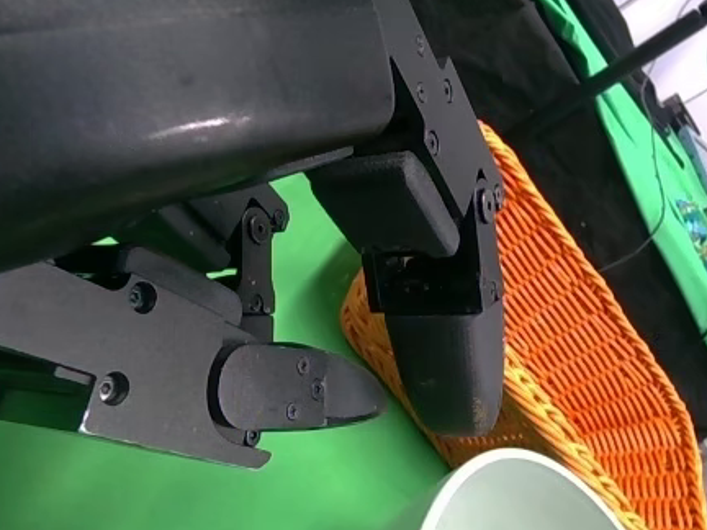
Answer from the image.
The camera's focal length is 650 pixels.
How far back from the lens is point (697, 64), in centimetres?
Roughly 158.7 cm
how far point (555, 87) from point (697, 64)
(in centimetres)
Roughly 103.3 cm
What is the depth value of point (193, 58), in centimetres?
Roughly 6.6 cm
Point (555, 87) — depth, in centimetres?
Roughly 81.1 cm
How far off is point (675, 180) from whoever took this picture, in centimetres?
Roughly 99.6 cm
camera to point (563, 74) distance pls
(in centimetres)
Roughly 80.1 cm
Roughly how far is point (193, 58) from point (203, 429) in the actual scene, in centimetres?
Roughly 5.7 cm
How far is point (563, 74) away from point (675, 180), in centimetres?
Roughly 33.4 cm
